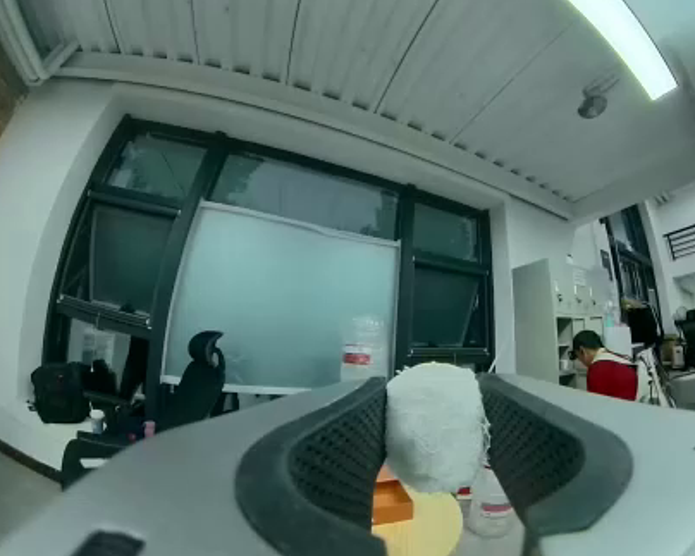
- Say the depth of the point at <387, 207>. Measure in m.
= 2.253
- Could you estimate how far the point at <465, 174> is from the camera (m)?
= 2.058
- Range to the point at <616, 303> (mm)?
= 2823
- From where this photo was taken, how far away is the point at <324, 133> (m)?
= 1.801
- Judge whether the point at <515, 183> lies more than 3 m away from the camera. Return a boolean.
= false
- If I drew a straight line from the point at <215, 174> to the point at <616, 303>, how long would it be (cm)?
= 562.2
